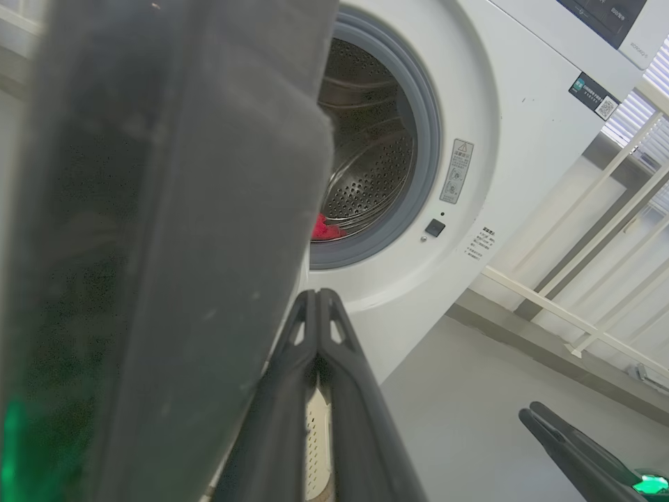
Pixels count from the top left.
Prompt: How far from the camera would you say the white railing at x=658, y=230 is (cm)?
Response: approx. 118.8 cm

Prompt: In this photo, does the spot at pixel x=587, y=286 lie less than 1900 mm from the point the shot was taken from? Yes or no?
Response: yes

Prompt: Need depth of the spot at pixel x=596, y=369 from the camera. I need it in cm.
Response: approx. 138.3 cm

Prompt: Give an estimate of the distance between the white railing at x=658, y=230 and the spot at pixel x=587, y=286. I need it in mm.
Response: approx. 289 mm

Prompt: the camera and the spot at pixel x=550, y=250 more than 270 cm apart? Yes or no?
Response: no

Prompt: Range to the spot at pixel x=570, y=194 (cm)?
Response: approx. 119.5 cm

